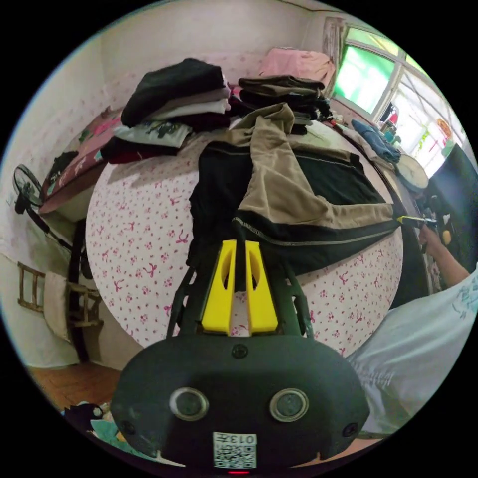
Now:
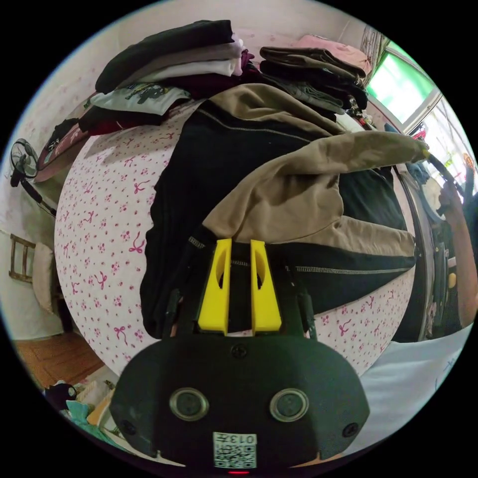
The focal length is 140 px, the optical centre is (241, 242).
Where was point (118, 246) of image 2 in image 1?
[165, 242]
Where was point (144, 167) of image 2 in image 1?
[174, 186]
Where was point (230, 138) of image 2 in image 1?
[233, 162]
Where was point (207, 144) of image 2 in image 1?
[219, 167]
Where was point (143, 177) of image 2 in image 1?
[175, 193]
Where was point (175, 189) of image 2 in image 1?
[207, 198]
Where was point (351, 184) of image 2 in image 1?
[324, 179]
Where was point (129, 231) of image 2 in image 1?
[174, 230]
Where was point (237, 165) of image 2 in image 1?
[243, 179]
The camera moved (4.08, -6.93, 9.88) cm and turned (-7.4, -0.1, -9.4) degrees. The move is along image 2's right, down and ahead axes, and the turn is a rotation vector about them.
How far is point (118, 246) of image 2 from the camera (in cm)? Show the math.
In image 1: (165, 242)
Lens distortion: too large to triangulate
Depth ≈ 17.2 cm
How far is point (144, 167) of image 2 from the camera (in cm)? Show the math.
In image 1: (174, 186)
Lens distortion: too large to triangulate
Depth ≈ 21.1 cm
